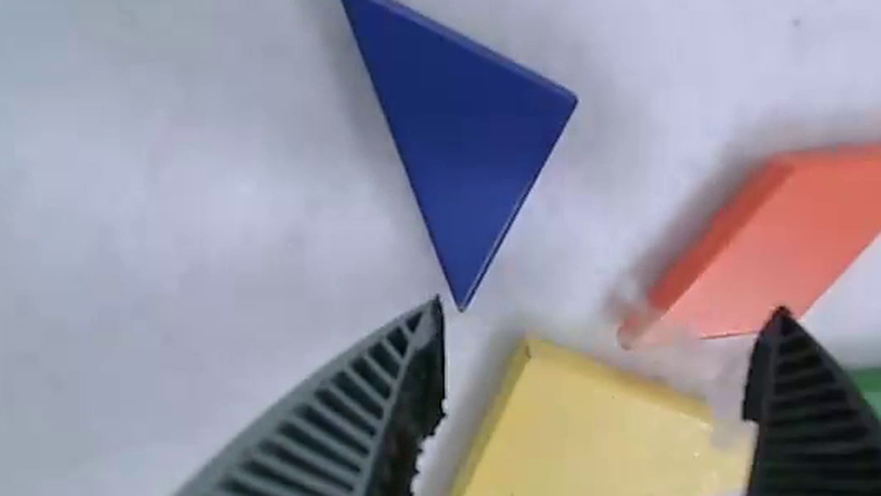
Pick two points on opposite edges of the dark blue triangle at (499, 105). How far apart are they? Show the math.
Physical span: about 3.1 cm
Endpoints: (395, 144), (556, 84)
Span in the image = sqrt((556 - 395)^2 + (144 - 84)^2) = 172 px
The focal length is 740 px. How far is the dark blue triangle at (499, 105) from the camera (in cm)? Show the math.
Distance = focal length * physical span / span in the image = 740 * 3.1 / 172 = 13.3 cm
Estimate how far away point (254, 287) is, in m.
0.149
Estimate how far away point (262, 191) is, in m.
0.144
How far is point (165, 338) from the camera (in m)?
0.151
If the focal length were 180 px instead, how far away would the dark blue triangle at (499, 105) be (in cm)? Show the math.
Distance = focal length * physical span / span in the image = 180 * 3.1 / 172 = 3.2 cm
